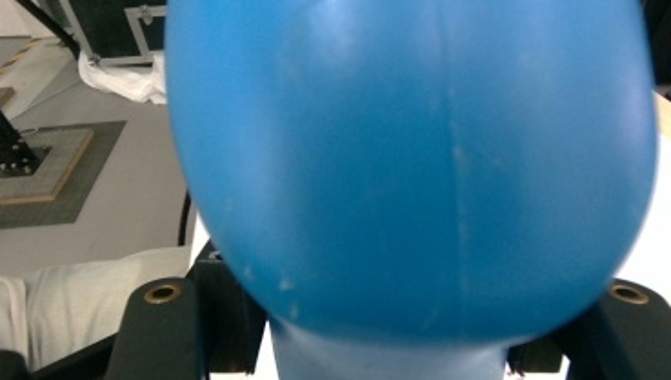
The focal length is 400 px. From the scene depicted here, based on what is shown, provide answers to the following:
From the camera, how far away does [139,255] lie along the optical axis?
1.659ft

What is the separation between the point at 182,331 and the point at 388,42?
5.0 cm

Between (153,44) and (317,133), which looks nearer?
(317,133)

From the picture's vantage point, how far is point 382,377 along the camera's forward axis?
0.063 m

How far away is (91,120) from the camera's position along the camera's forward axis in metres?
1.742

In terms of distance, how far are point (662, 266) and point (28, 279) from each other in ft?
2.069

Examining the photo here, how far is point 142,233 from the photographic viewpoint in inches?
48.84

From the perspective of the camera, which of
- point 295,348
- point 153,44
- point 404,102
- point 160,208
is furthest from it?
point 153,44

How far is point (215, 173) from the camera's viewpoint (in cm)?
5.1

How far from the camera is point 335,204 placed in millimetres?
46

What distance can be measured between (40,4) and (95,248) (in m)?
1.693

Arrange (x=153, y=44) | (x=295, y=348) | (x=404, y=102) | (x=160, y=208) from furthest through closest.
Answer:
(x=153, y=44) > (x=160, y=208) > (x=295, y=348) > (x=404, y=102)

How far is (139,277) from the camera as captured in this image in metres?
0.464

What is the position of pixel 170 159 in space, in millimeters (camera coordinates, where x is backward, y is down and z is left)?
(-1516, -119, 636)

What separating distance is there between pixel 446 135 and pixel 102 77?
2217mm

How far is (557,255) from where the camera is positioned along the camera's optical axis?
1.96 inches

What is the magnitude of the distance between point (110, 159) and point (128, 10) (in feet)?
2.266

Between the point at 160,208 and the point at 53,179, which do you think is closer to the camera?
the point at 160,208

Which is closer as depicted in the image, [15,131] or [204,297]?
[204,297]

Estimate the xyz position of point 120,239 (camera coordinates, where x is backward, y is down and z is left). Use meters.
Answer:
(-1.229, 0.155, 0.675)

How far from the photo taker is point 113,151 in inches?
61.54

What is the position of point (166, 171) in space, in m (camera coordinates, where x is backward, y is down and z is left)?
(-1.455, -0.067, 0.625)

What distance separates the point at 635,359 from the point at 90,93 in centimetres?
229.7
